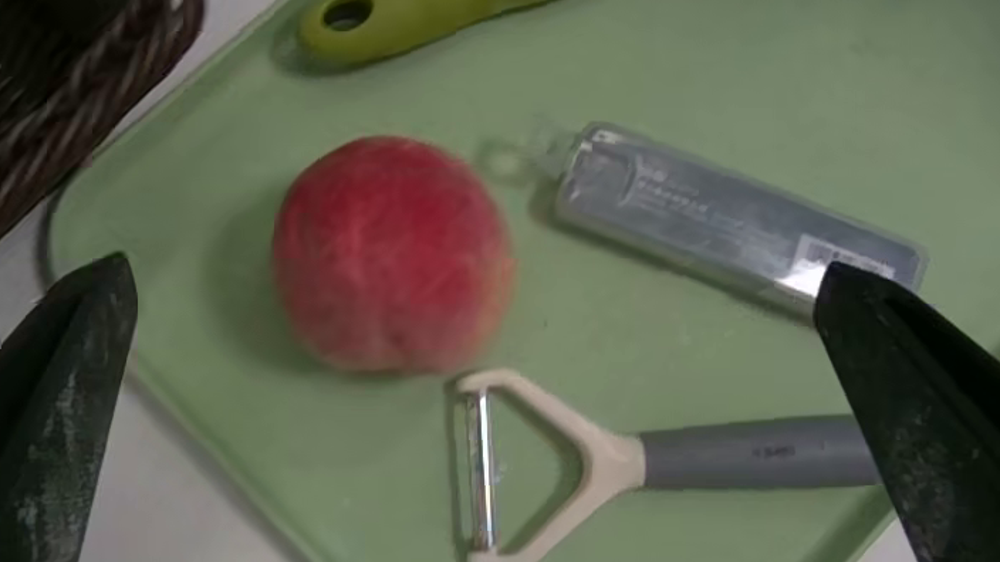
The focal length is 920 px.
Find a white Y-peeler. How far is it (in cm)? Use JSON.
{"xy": [791, 452], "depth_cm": 28.9}
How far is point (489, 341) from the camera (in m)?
0.31
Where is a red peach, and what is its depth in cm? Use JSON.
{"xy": [394, 267], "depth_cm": 24.1}
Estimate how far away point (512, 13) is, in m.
0.33
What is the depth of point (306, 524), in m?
0.30
